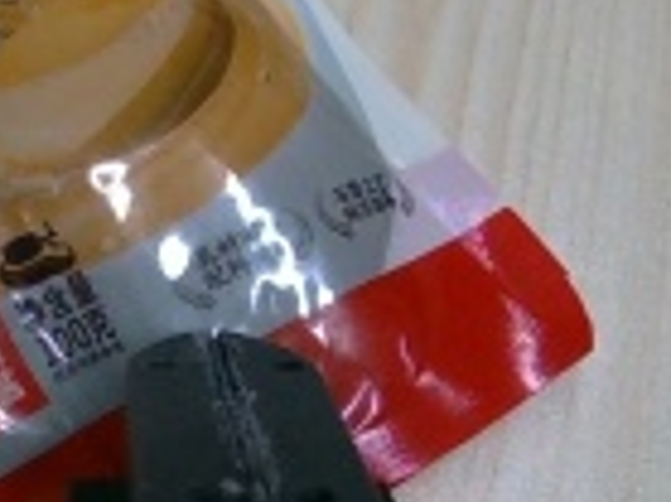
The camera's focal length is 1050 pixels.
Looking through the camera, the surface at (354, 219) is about 5 inches away.
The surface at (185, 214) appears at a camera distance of 4 inches.
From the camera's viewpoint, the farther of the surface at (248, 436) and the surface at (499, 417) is the surface at (499, 417).
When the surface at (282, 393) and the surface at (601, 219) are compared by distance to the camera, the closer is the surface at (282, 393).
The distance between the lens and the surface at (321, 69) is 5 inches.
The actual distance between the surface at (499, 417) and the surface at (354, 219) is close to 1 inch.
